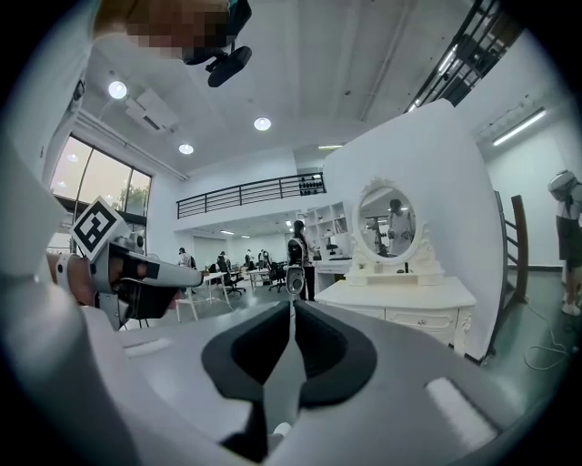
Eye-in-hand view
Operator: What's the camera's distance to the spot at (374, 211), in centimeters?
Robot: 106 cm
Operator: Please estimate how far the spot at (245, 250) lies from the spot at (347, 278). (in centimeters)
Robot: 555 cm
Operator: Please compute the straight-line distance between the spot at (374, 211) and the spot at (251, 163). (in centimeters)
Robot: 525 cm
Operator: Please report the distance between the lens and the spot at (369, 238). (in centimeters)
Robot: 109 cm
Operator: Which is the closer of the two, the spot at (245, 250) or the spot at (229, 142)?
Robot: The spot at (229, 142)
